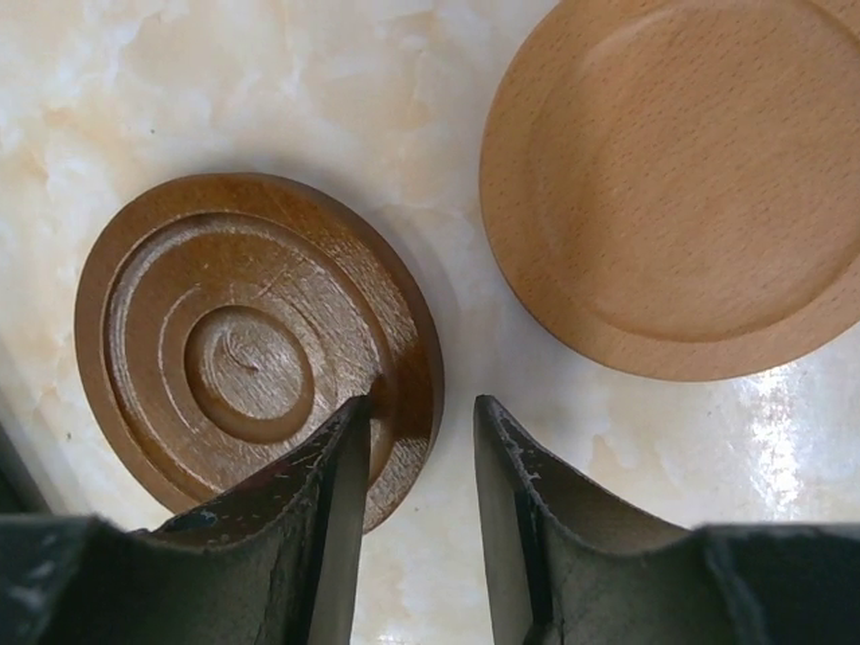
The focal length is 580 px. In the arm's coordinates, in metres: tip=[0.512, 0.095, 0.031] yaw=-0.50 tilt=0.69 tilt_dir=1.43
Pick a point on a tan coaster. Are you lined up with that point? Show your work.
Tan coaster: at (719, 153)
Going straight down, the gripper lands at: (421, 406)
Offset right in the image ≈ 0.064 m
Offset up in the image ≈ 0.061 m
Image right, in the arm's axes = (cos(yaw), sin(yaw)) = (cos(-0.50), sin(-0.50)) = (0.878, -0.479)
Image up, in the arm's axes = (-sin(yaw), cos(yaw)) = (0.479, 0.878)
Move = offset right · image right + offset up · image up = 0.064 · (0.878, -0.479) + 0.061 · (0.479, 0.878) = (0.085, 0.023) m
New position = tip + move = (0.512, 0.095) + (0.085, 0.023) = (0.597, 0.118) m
Length of the move = √(0.085² + 0.023²) = 0.088 m
Lined up (within 0.02 m)? 0.088 ≥ 0.02, so no
